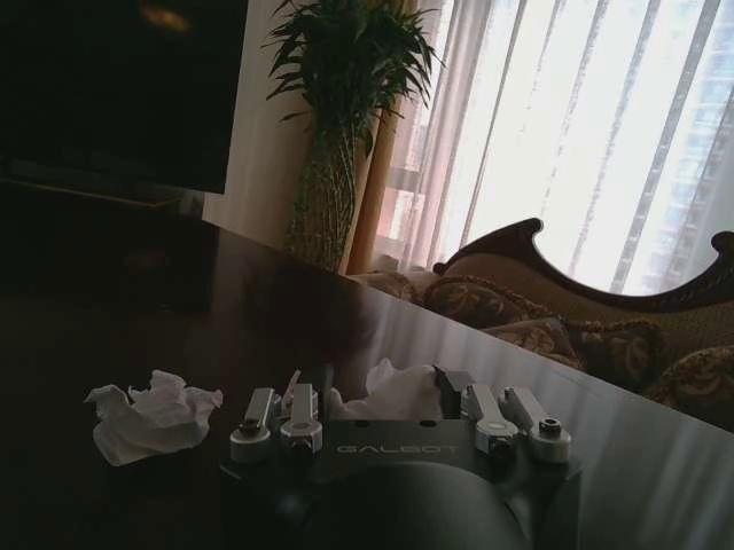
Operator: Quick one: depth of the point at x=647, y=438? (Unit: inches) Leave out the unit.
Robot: 10.9
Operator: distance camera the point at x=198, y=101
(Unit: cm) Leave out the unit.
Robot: 212.4
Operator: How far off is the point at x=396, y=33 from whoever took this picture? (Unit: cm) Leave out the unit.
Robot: 175.6
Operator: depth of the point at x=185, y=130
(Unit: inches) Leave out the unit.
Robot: 84.5
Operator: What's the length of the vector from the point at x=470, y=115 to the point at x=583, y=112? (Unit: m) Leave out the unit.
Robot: 0.560
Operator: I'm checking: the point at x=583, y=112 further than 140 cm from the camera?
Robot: Yes.
